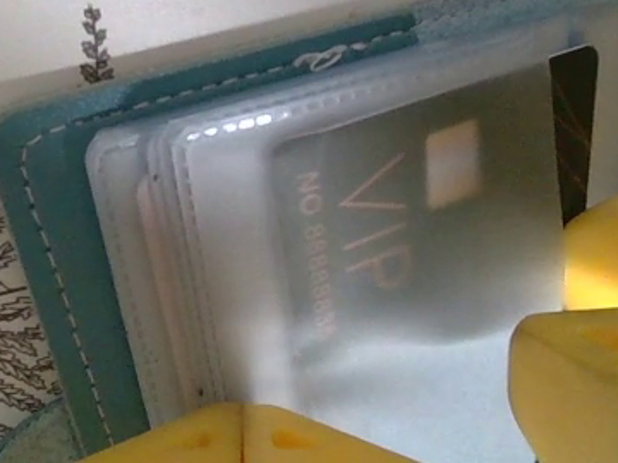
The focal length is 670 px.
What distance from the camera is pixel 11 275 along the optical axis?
0.081 metres

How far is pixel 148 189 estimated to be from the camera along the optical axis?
7.8 centimetres

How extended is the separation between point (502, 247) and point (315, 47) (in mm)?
43

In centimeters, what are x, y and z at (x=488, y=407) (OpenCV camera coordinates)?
(3.0, 2.9, 11.8)

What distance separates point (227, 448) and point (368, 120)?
0.044m

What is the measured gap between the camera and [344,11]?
0.291 feet

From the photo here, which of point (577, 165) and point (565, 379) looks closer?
point (565, 379)

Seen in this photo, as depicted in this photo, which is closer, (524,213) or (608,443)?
(608,443)

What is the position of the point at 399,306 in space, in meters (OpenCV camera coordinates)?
(0.013, 0.011, 0.099)

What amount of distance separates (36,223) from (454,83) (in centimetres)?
5.8

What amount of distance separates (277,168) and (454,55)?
30mm

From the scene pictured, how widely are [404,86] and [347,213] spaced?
1.8 cm

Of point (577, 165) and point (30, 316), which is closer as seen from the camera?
point (30, 316)

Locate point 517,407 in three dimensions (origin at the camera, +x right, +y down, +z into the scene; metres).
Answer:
(0.027, 0.023, 0.093)

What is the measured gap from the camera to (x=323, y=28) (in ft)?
0.289

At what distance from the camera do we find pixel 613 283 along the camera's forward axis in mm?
108

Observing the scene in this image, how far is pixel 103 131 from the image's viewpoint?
0.247ft

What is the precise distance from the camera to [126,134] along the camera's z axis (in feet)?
0.247

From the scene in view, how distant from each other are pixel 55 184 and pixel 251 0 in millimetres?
33

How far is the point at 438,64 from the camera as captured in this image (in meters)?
0.091

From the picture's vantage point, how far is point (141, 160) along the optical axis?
0.251 ft
